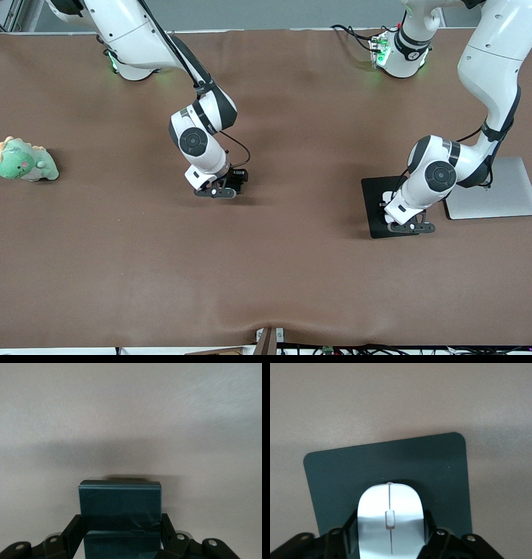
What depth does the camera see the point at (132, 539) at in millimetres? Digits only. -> 141
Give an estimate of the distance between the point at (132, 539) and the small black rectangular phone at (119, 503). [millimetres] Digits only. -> 35
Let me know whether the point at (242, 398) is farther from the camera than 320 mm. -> No
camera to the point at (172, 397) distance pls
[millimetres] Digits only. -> 143
